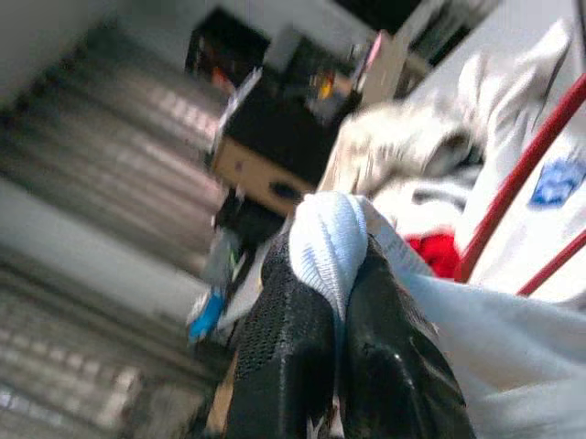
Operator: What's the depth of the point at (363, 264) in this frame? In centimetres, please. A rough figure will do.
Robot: 7 centimetres
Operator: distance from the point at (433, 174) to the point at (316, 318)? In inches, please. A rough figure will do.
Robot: 15 inches
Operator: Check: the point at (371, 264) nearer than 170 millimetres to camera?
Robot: yep
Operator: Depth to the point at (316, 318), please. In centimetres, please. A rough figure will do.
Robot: 6 centimetres
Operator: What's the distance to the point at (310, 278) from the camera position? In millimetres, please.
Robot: 67 millimetres
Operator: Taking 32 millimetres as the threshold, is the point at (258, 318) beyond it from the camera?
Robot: yep
